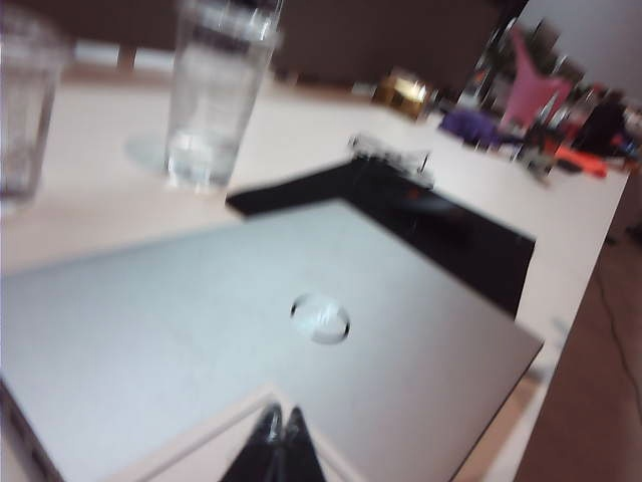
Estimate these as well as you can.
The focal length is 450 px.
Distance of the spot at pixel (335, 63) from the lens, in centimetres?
110.0
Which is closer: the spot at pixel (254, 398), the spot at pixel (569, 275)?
spot at pixel (254, 398)
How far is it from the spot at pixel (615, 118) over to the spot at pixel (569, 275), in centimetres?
147.6
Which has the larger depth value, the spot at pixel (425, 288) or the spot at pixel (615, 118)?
spot at pixel (615, 118)
